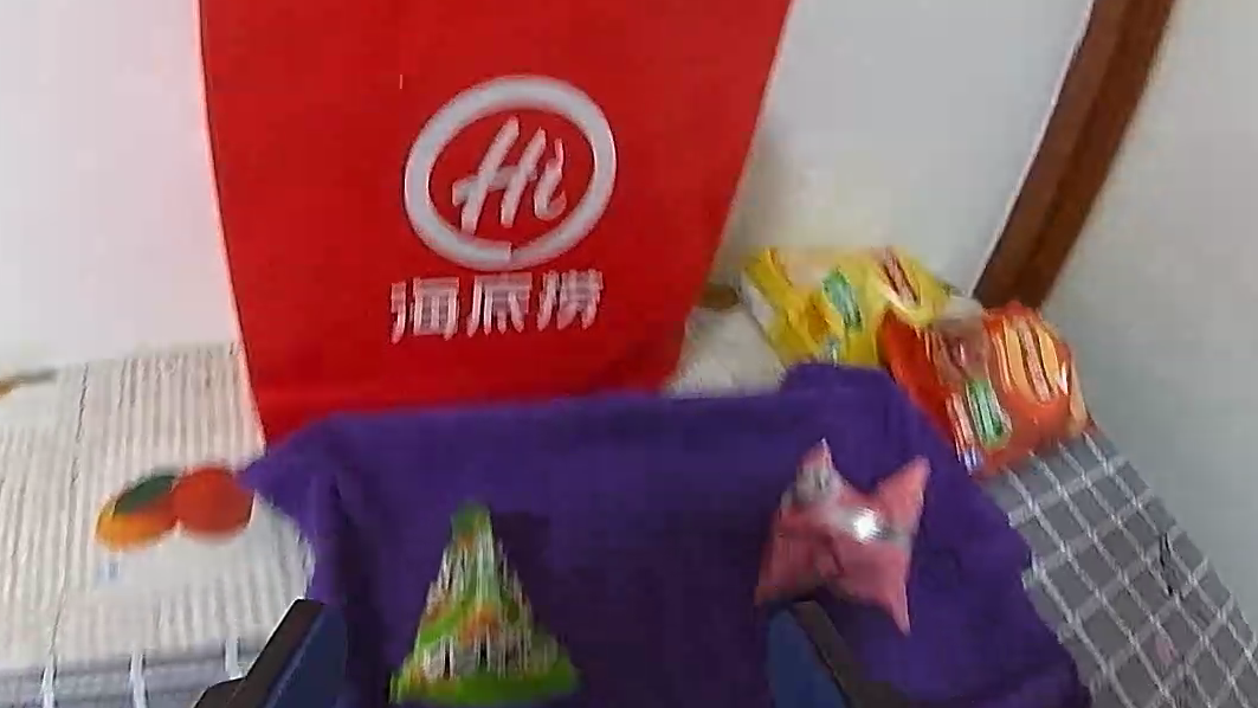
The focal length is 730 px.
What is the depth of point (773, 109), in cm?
43.8
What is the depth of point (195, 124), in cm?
31.5
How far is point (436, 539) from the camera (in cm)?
32.7
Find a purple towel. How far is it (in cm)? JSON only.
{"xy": [631, 512], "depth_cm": 35.5}
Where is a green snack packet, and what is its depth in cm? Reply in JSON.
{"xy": [481, 650], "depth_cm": 25.9}
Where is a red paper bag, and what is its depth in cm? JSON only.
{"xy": [486, 90], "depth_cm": 23.8}
